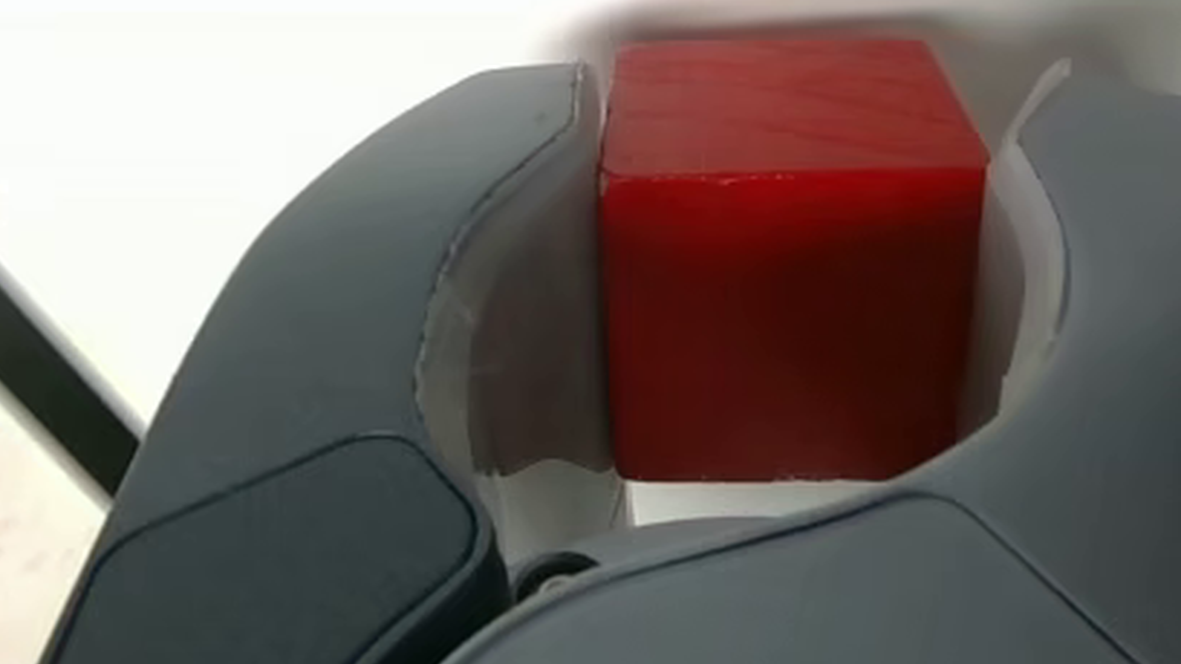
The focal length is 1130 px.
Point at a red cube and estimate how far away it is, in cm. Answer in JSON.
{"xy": [792, 180], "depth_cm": 11.0}
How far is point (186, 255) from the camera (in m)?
0.187
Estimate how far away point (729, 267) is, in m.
0.115
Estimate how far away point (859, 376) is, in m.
0.119
